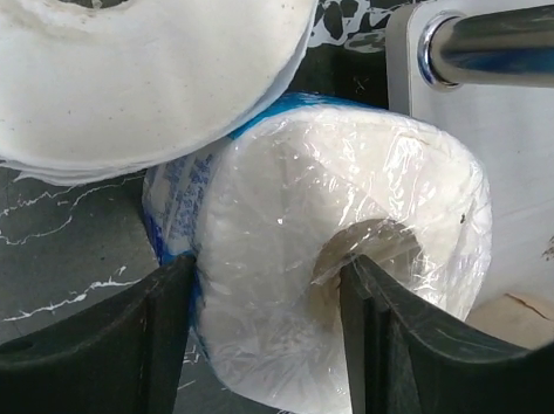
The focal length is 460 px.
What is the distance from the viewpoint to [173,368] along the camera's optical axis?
0.384 ft

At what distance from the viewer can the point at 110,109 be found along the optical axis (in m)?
0.108

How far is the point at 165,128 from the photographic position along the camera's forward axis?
113 millimetres

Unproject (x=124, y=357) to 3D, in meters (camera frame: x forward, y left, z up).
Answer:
(0.080, 0.026, -0.026)

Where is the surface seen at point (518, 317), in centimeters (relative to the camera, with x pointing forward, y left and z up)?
(21.7, -11.7, -5.3)

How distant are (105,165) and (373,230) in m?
0.074

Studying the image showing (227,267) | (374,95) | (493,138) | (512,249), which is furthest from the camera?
(374,95)

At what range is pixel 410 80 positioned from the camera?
18.5 centimetres

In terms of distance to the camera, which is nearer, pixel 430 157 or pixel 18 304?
pixel 430 157

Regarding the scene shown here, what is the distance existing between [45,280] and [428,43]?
195mm

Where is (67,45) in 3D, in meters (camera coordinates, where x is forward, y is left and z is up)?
(0.102, 0.046, 0.035)

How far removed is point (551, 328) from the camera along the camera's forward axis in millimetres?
205

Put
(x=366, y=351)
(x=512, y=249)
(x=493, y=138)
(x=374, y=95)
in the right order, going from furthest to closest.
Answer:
(x=374, y=95), (x=512, y=249), (x=493, y=138), (x=366, y=351)

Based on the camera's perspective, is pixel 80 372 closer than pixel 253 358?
Yes

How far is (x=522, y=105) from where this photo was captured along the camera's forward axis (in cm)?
20.6

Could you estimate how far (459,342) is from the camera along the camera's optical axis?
7.4cm

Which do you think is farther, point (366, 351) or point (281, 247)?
point (281, 247)

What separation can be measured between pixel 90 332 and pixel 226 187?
5.1 centimetres

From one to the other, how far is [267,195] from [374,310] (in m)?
0.043

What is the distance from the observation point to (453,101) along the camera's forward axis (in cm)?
19.1

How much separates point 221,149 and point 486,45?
0.108 m

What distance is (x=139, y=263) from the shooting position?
0.742 ft

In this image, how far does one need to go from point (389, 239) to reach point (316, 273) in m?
0.024
